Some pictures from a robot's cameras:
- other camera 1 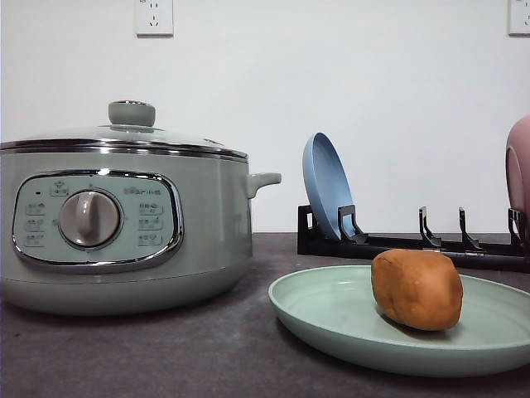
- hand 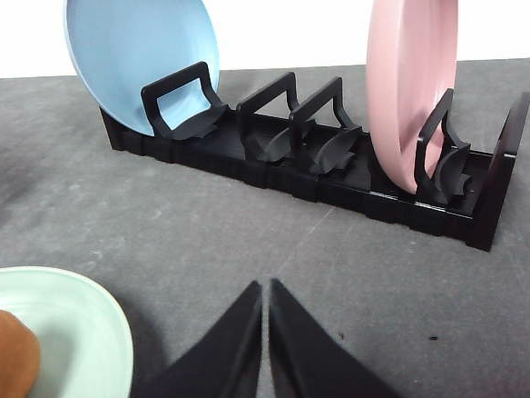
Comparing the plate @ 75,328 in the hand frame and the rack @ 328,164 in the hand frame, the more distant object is the rack.
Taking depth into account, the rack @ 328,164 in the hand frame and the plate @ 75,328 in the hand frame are 24.2 cm apart.
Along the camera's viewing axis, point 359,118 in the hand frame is 50.9 cm out.
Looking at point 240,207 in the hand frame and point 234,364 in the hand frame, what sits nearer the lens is point 234,364 in the hand frame.
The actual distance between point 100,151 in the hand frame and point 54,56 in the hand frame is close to 37.6 cm.
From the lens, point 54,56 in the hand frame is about 73.8 cm away.
